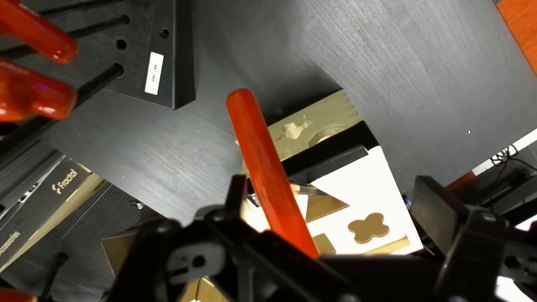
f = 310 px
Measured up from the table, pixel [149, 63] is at 43 mm.
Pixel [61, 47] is 221 mm above the table.
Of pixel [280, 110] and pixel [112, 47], pixel [112, 47] is higher.
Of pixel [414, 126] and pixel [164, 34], pixel [414, 126] is lower.
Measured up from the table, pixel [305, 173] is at 134 mm.
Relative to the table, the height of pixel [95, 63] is 39 mm.
